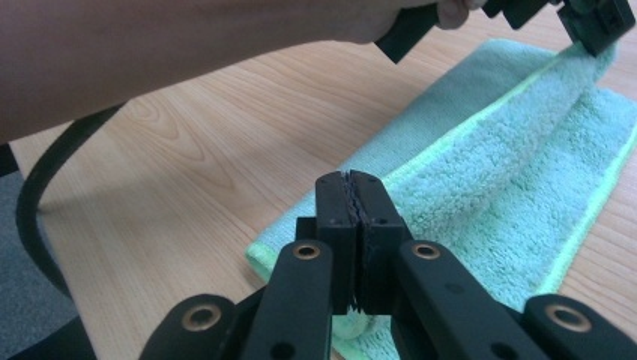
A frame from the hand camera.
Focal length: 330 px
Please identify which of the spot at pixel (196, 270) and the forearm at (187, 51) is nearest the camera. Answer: forearm at (187, 51)
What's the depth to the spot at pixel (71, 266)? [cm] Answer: 17.8
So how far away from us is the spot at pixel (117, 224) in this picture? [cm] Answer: 19.5
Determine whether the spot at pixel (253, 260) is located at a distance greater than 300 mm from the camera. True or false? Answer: False.
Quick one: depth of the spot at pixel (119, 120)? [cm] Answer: 27.7
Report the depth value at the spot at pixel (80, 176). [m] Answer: 0.231
